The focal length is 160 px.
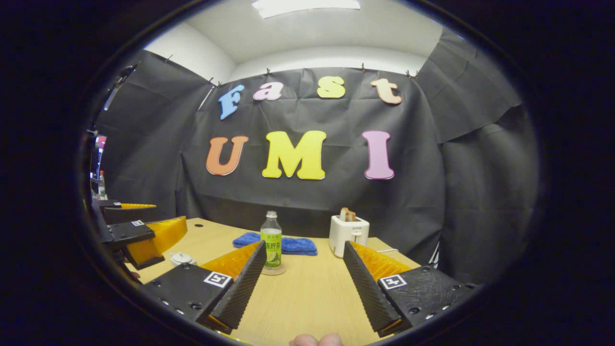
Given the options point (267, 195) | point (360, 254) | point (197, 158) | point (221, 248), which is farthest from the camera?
point (197, 158)

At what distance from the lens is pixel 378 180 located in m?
0.752

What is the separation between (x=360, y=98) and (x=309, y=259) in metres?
1.118

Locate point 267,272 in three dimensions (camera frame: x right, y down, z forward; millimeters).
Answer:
(-126, 327, 366)

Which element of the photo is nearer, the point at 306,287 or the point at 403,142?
the point at 306,287

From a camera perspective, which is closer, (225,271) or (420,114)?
(225,271)

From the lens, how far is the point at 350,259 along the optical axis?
0.119 metres

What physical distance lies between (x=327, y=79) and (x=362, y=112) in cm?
49.6

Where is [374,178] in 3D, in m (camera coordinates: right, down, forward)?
(0.340, 0.006, 0.750)

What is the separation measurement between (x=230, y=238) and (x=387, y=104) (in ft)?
4.312

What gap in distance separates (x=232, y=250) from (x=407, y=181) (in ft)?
3.028

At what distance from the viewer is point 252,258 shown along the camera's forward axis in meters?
0.104

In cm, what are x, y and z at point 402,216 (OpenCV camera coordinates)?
(50.2, 24.0, 68.9)

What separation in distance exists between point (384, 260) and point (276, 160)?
864 mm

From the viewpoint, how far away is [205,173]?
0.982m

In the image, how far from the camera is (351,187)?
0.777 metres

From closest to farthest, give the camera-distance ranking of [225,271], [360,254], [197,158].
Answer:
[225,271] < [360,254] < [197,158]

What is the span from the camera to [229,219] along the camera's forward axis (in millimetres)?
881

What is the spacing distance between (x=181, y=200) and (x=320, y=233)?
3.869ft

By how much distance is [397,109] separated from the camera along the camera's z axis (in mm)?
811

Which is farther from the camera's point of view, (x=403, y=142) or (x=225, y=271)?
(x=403, y=142)

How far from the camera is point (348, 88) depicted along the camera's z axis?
950 millimetres

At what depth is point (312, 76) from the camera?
41.39 inches
